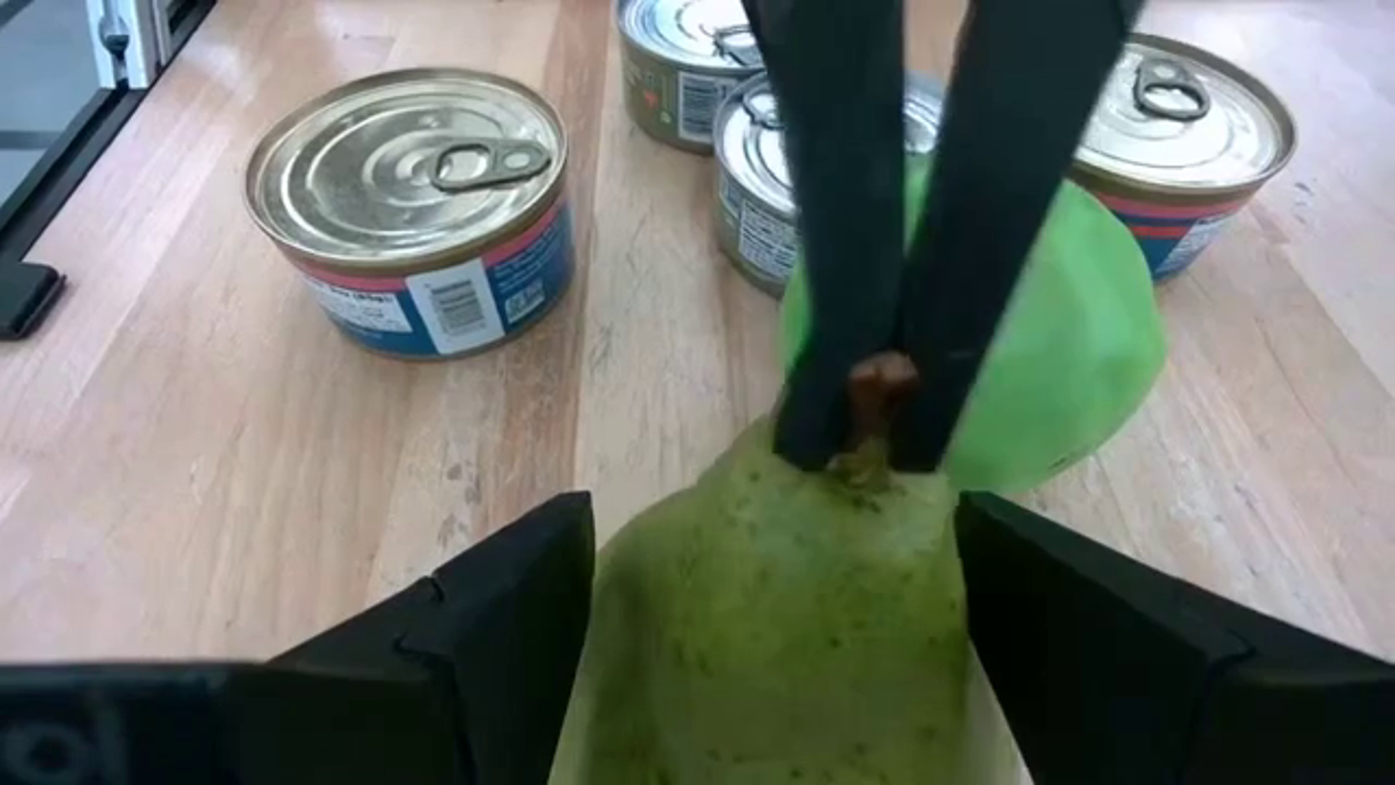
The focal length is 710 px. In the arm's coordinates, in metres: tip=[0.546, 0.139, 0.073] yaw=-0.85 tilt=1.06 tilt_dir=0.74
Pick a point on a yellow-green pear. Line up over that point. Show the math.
Yellow-green pear: at (761, 633)
Where the gripper would land: (768, 512)
Gap right in the picture ≈ -0.003 m
Gap up in the picture ≈ -0.024 m
Picture right, in the arm's axes = (cos(yaw), sin(yaw)) = (cos(-0.85), sin(-0.85)) = (0.660, -0.751)
Picture up, in the arm's axes = (-sin(yaw), cos(yaw)) = (0.751, 0.660)
Move = gap right × picture right + gap up × picture up = -0.003 × (0.660, -0.751) + (-0.024) × (0.751, 0.660) = (-0.020, -0.014) m
Target = tip + move = (0.546, 0.139) + (-0.020, -0.014) = (0.526, 0.125) m
Distance to move = √((-0.020)² + (-0.014)²) = 0.024 m
Lined up before moving (within 0.02 m)? 0.024 ≥ 0.02, so no
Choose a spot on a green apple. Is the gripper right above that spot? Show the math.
Green apple: at (1071, 328)
Where the gripper would land: (768, 512)
Gap right in the picture ≈ 0.058 m
Gap up in the picture ≈ 0.038 m
Picture right, in the arm's axes = (cos(yaw), sin(yaw)) = (cos(-0.85), sin(-0.85)) = (0.660, -0.751)
Picture up, in the arm's axes = (-sin(yaw), cos(yaw)) = (0.751, 0.660)
Move = gap right × picture right + gap up × picture up = 0.058 × (0.660, -0.751) + 0.038 × (0.751, 0.660) = (0.067, -0.018) m
Target = tip + move = (0.546, 0.139) + (0.067, -0.018) = (0.613, 0.121) m
Distance to move = √(0.067² + (-0.018)²) = 0.069 m
Lined up (within 0.02 m)? 0.069 ≥ 0.02, so no
